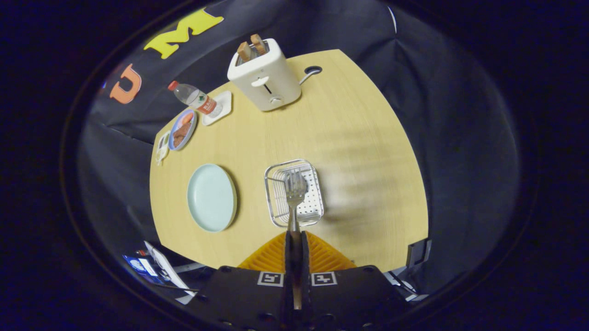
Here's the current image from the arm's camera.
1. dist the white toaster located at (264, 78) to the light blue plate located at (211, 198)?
~36.6 cm
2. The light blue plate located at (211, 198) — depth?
~35.3 cm
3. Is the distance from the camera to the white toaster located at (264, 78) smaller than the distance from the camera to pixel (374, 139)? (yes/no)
yes
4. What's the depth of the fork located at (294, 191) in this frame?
~17.8 cm
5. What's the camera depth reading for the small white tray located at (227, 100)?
~42.5 cm
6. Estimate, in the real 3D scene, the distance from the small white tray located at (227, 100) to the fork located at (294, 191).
~46.2 cm
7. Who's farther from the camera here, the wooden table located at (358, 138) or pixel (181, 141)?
pixel (181, 141)
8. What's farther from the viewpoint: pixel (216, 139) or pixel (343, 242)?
pixel (216, 139)
